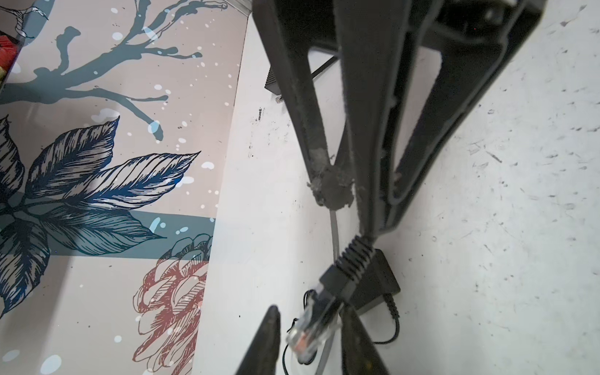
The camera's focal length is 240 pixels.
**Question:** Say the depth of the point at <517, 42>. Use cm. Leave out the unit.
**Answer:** 7.0

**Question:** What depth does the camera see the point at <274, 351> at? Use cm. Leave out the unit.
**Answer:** 8.3

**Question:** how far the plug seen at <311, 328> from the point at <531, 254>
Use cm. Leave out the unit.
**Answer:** 14.3

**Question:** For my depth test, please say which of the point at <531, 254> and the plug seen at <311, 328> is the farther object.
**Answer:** point at <531, 254>

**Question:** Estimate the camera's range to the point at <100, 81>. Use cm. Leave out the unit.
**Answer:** 48.7

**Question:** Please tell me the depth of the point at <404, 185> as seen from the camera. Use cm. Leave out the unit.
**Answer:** 8.5

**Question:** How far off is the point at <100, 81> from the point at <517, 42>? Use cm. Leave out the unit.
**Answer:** 63.9

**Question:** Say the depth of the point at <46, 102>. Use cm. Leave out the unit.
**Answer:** 43.8

